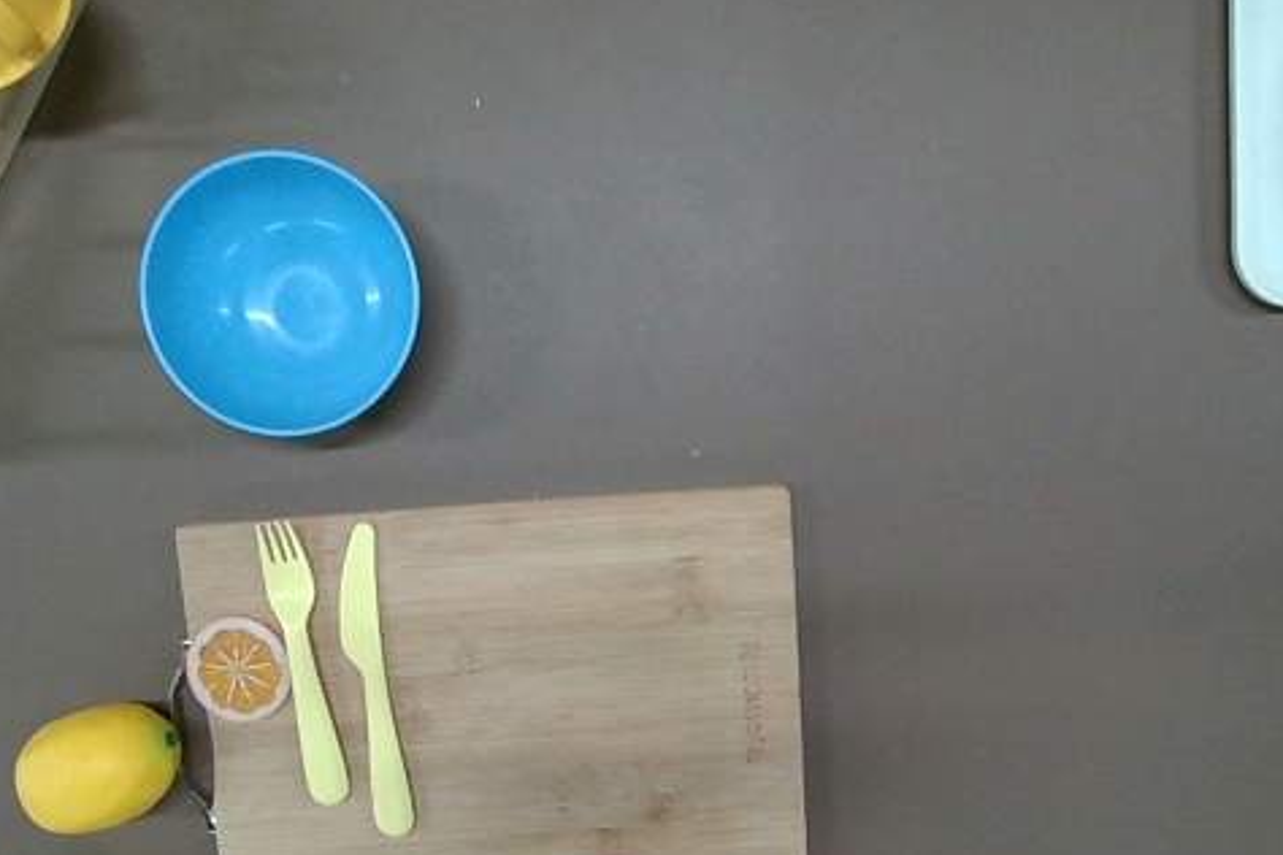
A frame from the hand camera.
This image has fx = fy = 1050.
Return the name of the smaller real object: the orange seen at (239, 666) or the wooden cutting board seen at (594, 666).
The orange.
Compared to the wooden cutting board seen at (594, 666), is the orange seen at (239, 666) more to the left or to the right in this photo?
Left.
